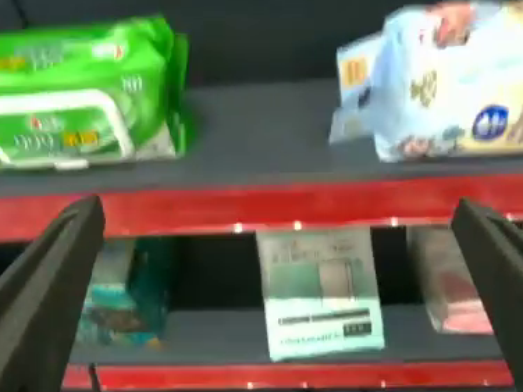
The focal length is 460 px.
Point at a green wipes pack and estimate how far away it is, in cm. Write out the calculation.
Location: (47, 98)
Endpoints: (39, 30), (53, 167)
Apparent size = sqrt((53 - 39)^2 + (167 - 30)^2) = 138 px
Actual size: about 10.8 cm
Distance = focal length * actual size / apparent size = 460 * 10.8 / 138 = 36.0 cm
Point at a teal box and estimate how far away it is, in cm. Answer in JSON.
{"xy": [125, 302], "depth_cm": 59.6}
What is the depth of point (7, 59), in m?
0.339
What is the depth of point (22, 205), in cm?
38.9
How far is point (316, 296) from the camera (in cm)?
67.6
